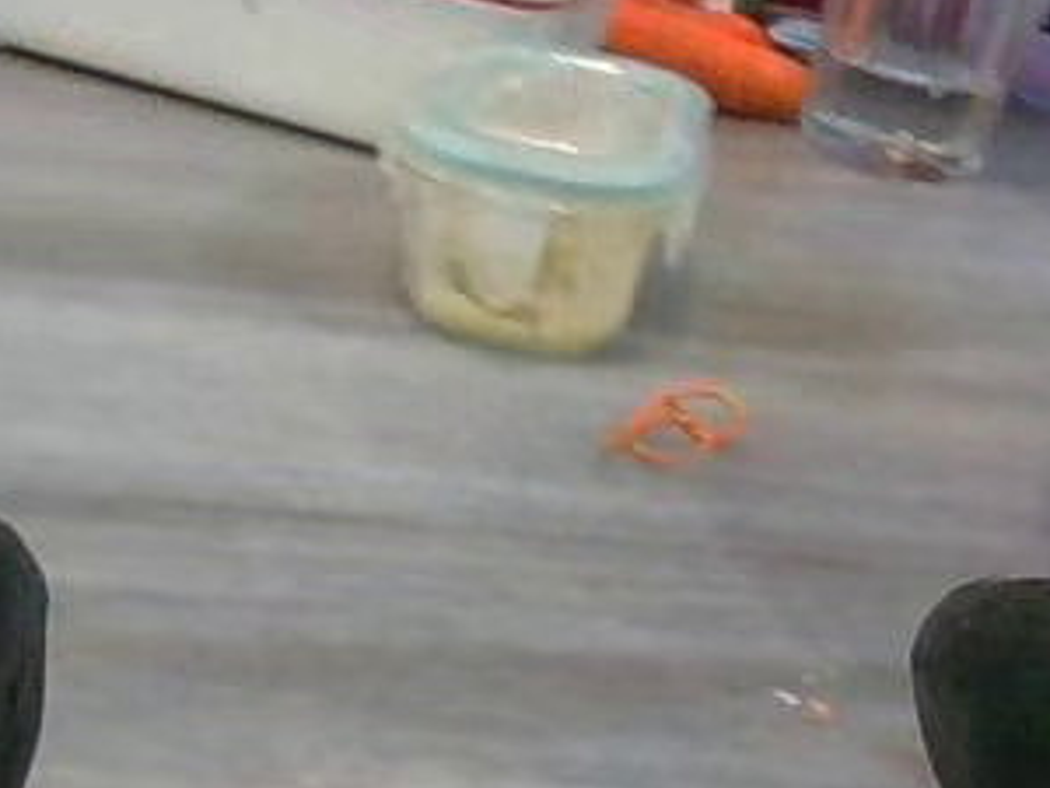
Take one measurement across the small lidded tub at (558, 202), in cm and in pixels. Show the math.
Real size ≈ 6.7 cm
Endpoints: (389, 185), (695, 216)
Apparent size = √((695 - 389)² + (216 - 185)²) = 308 px
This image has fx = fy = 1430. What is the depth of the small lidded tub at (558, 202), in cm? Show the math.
Depth = focal length · real size / apparent size = 1430 · 6.7 / 308 = 31.1 cm
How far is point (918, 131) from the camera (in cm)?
44.9
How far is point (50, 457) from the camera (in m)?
0.243
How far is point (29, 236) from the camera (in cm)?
31.7
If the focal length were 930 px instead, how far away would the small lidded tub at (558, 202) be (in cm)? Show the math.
Depth = focal length · real size / apparent size = 930 · 6.7 / 308 = 20.2 cm
